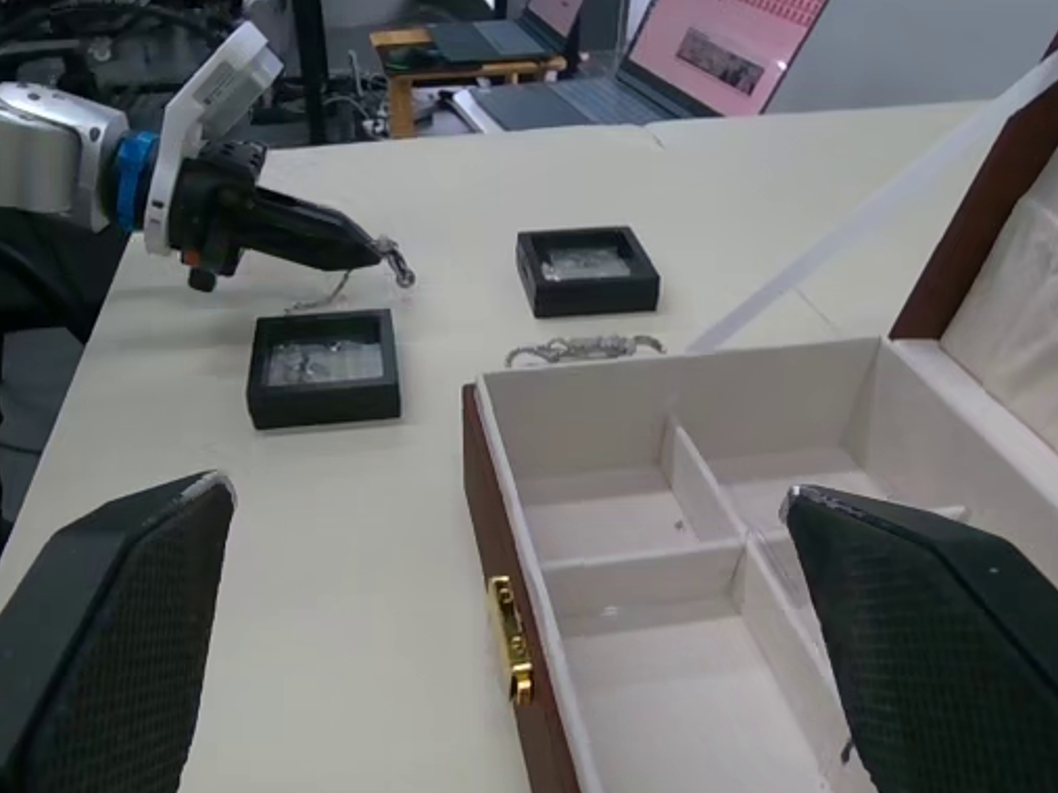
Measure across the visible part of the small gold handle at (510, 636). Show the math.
True size ≈ 3.7 cm
Edge pixels: (497, 576), (526, 704)
Apparent size = √((526 - 497)² + (704 - 576)²) = 131 px
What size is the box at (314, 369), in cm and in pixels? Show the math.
True size ≈ 6.9 cm
Edge pixels: (249, 375), (397, 363)
Apparent size = √((397 - 249)² + (375 - 363)²) = 148 px
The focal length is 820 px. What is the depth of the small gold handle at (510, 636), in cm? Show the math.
Distance from the camera = focal length × true size / apparent size = 820 × 3.7 / 131 = 23.2 cm
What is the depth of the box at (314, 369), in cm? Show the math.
Distance from the camera = focal length × true size / apparent size = 820 × 6.9 / 148 = 38.2 cm
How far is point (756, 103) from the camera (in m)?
0.968
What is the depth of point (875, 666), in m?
0.084
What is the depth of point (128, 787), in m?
0.070
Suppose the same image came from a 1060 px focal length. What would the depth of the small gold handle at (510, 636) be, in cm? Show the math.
Distance from the camera = focal length × true size / apparent size = 1060 × 3.7 / 131 = 29.9 cm
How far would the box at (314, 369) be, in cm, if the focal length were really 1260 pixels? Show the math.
Distance from the camera = focal length × true size / apparent size = 1260 × 6.9 / 148 = 58.7 cm
